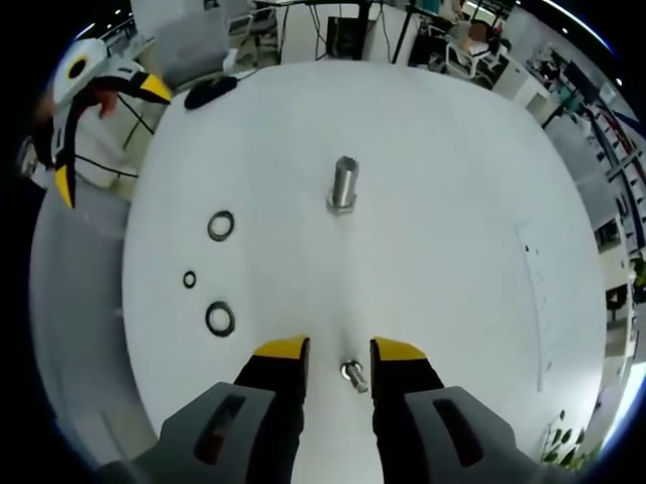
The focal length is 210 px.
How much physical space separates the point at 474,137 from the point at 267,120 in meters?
0.359

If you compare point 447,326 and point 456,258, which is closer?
point 447,326

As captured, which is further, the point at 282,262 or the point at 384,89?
the point at 384,89

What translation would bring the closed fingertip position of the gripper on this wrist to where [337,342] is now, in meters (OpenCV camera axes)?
(0.002, 0.026, 0.057)

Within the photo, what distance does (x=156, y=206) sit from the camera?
0.211 meters

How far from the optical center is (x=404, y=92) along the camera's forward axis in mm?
313

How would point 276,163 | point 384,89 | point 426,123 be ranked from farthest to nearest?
point 384,89, point 426,123, point 276,163

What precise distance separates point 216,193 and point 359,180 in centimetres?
16.8

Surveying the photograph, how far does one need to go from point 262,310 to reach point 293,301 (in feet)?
0.098

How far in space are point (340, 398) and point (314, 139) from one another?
0.296m

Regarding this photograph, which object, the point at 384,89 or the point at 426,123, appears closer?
the point at 426,123

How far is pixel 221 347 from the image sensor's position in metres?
0.172

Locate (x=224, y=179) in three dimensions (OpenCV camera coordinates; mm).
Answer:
(-128, -80, 226)

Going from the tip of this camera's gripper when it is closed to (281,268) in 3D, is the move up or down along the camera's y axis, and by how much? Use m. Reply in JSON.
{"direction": "up", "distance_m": 0.041}

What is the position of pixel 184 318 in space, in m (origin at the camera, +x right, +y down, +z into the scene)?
(-0.153, 0.074, 0.176)

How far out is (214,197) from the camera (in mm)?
219

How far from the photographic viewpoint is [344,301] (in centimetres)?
19.5

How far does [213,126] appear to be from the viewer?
10.07 inches

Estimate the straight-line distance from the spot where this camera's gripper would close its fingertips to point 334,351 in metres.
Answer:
0.064

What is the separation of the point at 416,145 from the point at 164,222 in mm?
352

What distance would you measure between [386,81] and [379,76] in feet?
0.075

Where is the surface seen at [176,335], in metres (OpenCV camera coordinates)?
(-0.164, 0.094, 0.169)

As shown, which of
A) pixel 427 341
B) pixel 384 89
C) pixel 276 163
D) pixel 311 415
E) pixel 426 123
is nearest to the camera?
pixel 311 415

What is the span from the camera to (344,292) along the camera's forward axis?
7.76 inches

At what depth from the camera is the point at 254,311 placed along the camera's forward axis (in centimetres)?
18.6

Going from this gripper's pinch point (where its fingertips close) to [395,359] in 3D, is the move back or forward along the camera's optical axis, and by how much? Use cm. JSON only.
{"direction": "back", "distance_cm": 4.5}

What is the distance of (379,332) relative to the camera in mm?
187
